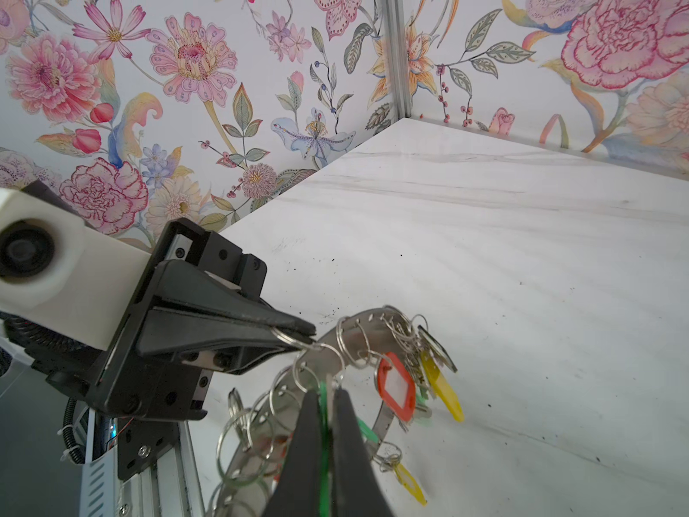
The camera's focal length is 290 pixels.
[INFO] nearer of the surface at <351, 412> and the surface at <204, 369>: surface at <351, 412>
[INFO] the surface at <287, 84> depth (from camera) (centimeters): 62.7
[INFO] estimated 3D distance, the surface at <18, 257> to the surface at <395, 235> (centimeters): 44.3
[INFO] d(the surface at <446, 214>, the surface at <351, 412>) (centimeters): 45.5
